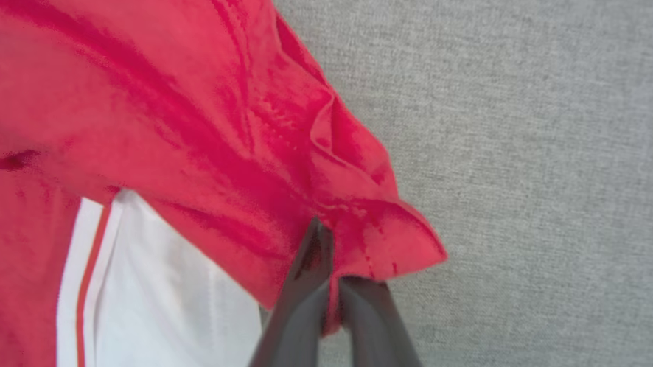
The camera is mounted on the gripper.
Distance of the surface at [489, 329] from the lens? No need to be exact.
=> About 14 centimetres.
What is the depth value of the surface at [435, 18]? No need to be exact.
=> About 13 centimetres.
Guess how far the surface at [246, 95] is from the lens. No need to be exact.
=> About 12 centimetres.
At what distance from the camera does the surface at [483, 145] appear? No need to be exact.
=> About 13 centimetres.
Tell me the distance from the viewpoint to the surface at [524, 359]. No need to be exact.
=> About 14 centimetres.
From this vantage point, how far off is the surface at [433, 177]? No need to be exact.
=> About 13 centimetres.
Give me the range from the camera to the surface at [259, 125]. No need to be exact.
=> About 12 centimetres.
